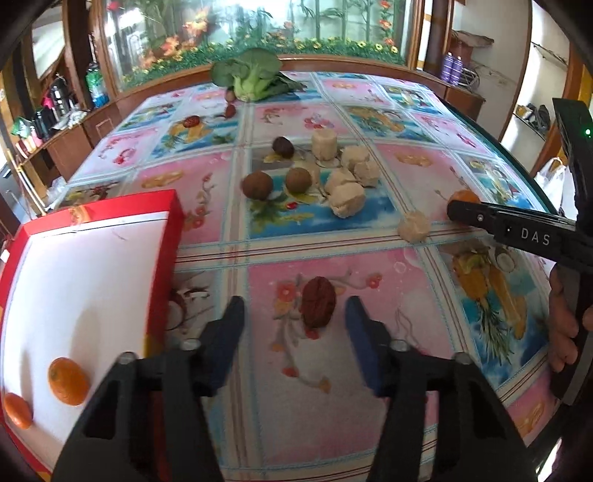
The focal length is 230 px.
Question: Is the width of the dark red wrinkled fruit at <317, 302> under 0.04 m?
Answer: Yes.

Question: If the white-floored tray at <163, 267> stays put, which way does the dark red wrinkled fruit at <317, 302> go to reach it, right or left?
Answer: Left.

